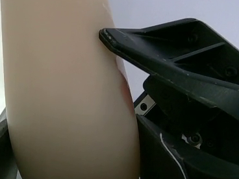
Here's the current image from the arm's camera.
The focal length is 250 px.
* **the beige pump bottle at (62,90) depth estimate (centimeters):** 10.8
* **the beige pump bottle at (62,90) lateral position vs fingertips (centimeters; positive means right):** -0.7
